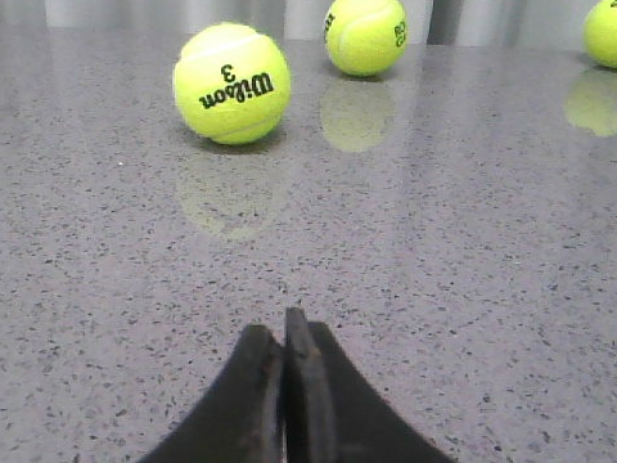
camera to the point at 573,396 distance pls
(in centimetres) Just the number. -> 20.7
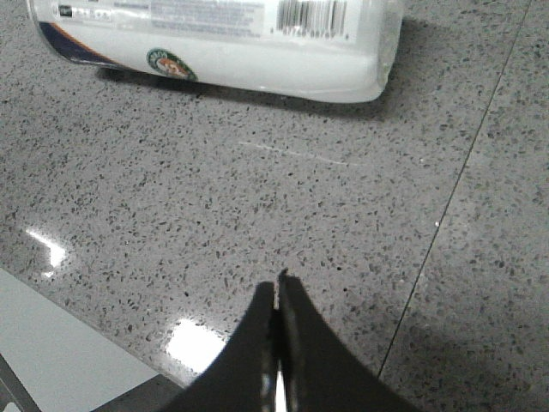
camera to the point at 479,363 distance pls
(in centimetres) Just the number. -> 17.8
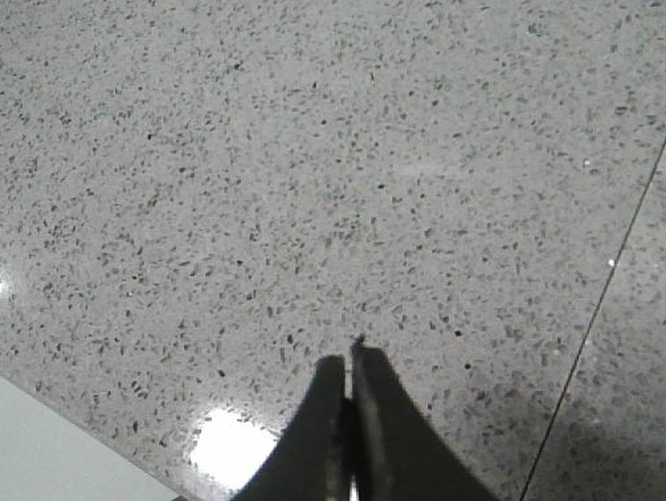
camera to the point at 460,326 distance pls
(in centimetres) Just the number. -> 20.8
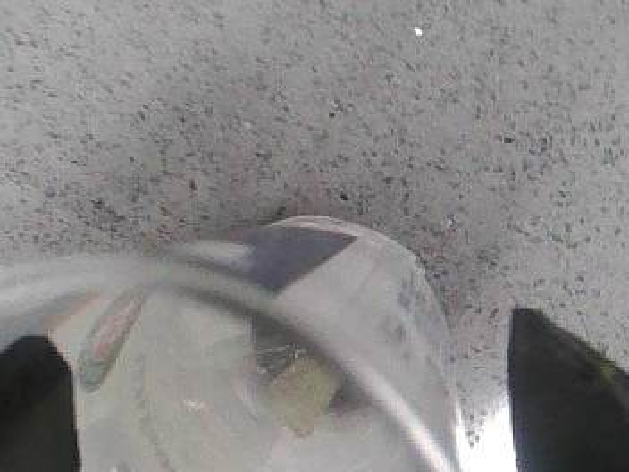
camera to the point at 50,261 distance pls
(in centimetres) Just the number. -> 30.4
